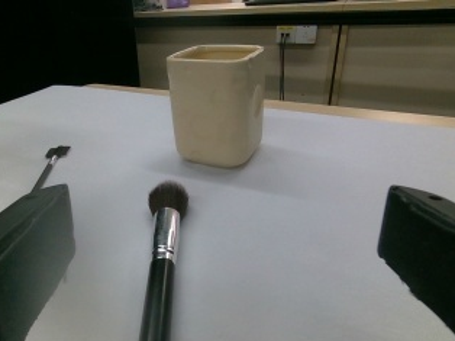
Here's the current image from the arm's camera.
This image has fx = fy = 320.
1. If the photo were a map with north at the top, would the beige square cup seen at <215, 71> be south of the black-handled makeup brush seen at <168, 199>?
no
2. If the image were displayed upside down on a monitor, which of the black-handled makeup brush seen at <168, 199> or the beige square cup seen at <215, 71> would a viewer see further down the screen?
the beige square cup
